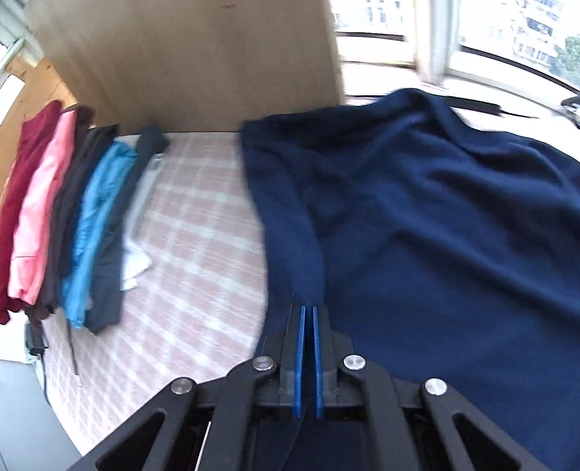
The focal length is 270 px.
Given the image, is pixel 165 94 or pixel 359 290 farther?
pixel 165 94

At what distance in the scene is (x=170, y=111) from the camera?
306mm

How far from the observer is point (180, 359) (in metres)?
0.236

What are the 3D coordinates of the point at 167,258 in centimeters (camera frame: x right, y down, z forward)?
(-13.9, 2.6, 27.9)

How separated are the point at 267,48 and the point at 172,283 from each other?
25.2 centimetres

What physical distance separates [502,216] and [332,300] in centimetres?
16.1

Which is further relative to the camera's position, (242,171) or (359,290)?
(242,171)

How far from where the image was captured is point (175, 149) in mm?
331

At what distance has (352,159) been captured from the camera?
0.227 meters

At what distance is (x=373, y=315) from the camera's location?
18.6 cm

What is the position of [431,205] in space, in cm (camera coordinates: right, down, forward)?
(11.6, -2.5, 19.5)

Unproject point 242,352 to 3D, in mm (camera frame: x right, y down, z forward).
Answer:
(-43, 104, 218)

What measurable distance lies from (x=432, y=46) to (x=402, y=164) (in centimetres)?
14.8

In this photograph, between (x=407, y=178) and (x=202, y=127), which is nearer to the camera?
(x=407, y=178)

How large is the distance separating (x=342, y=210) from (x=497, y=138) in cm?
17.2

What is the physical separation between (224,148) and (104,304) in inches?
9.61

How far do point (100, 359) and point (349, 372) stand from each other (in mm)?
394

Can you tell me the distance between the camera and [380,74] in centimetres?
26.8

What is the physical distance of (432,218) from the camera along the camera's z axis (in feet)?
0.629

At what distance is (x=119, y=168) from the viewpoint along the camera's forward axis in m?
0.277

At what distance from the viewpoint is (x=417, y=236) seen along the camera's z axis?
18.9cm
